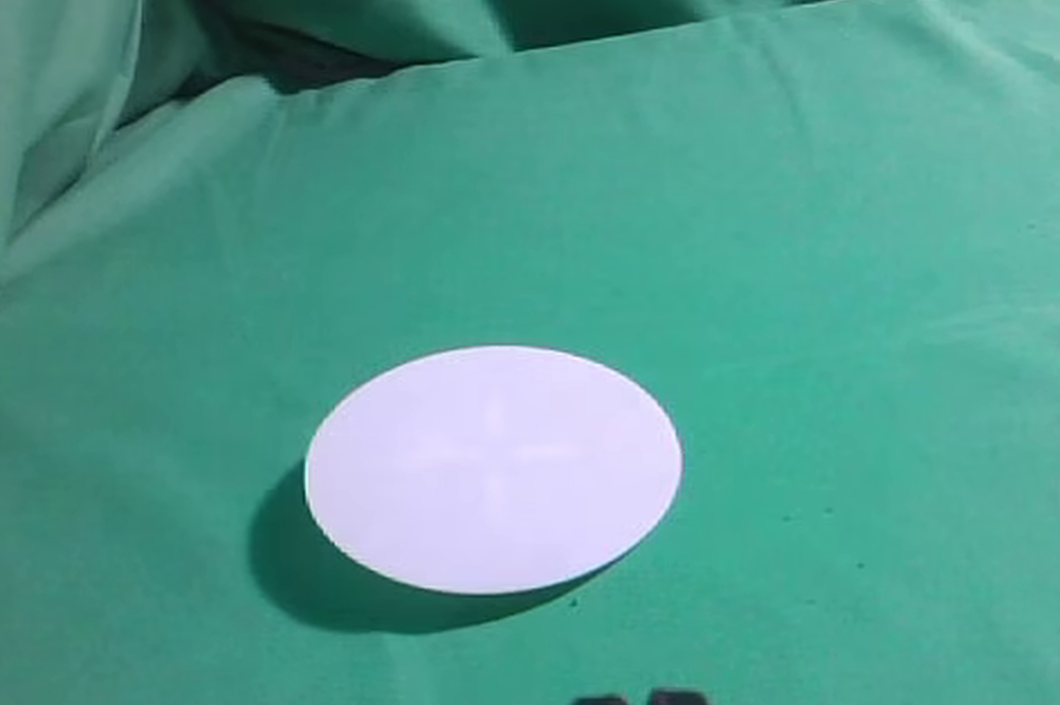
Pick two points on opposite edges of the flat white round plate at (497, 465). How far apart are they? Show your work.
Real size ≈ 11.9 cm
Edge pixels: (306, 470), (681, 470)
Apparent size = 681 - 306 = 375 px
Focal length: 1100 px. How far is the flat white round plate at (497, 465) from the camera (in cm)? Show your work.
Distance from the camera = focal length * real size / apparent size = 1100 * 11.9 / 375 = 34.9 cm
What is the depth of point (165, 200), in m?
0.559
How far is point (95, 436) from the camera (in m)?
0.403
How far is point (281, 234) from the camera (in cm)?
51.6
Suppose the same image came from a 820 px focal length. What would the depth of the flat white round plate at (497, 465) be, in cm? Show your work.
Distance from the camera = focal length * real size / apparent size = 820 * 11.9 / 375 = 26.0 cm
